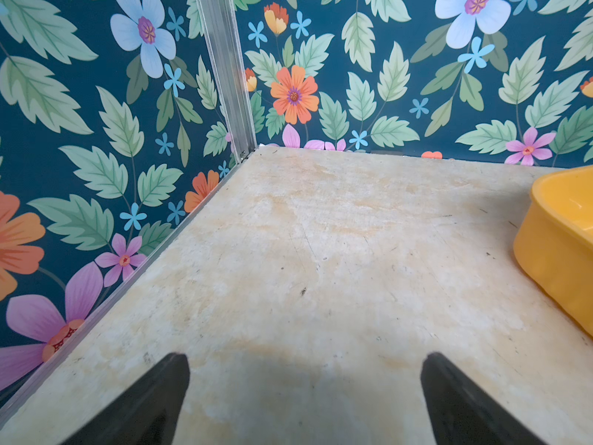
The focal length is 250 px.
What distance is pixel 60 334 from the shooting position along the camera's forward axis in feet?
0.836

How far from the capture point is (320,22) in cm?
35.2

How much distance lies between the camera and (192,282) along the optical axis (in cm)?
25.4

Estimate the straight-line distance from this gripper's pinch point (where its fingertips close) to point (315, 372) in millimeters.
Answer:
95

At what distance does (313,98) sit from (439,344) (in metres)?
0.370

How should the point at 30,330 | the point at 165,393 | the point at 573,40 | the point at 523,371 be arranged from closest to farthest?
the point at 165,393 → the point at 523,371 → the point at 30,330 → the point at 573,40

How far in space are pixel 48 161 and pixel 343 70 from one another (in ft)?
1.198

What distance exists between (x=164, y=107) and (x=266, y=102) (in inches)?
6.59

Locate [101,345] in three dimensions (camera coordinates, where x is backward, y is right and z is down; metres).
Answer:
(-0.217, -0.162, 0.096)

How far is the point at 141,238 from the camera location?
32.7cm

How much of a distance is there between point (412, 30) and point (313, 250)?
0.308m

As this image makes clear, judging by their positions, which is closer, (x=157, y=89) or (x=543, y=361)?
(x=543, y=361)

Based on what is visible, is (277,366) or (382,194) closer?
(277,366)

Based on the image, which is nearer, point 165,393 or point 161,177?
point 165,393

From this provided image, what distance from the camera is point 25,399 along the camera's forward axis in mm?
191

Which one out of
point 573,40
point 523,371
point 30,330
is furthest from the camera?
point 573,40

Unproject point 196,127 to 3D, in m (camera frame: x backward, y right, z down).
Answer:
(-0.392, -0.153, -0.137)

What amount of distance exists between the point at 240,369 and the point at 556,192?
0.302m

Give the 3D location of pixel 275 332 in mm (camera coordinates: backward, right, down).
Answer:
(-201, -16, 83)

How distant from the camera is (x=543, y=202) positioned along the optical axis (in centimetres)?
18.3

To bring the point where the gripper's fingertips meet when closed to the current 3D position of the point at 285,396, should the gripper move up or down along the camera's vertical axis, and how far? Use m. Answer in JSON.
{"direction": "down", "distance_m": 0.059}

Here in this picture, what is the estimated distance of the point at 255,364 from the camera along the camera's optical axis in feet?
0.606

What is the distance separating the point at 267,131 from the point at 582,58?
448 millimetres

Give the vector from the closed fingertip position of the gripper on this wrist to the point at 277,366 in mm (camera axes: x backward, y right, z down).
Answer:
(-87, -19, 47)

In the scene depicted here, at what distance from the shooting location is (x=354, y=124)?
409mm

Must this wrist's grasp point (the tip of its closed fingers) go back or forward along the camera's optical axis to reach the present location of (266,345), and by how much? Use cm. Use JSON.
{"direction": "forward", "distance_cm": 9.9}

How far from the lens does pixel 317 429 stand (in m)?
0.152
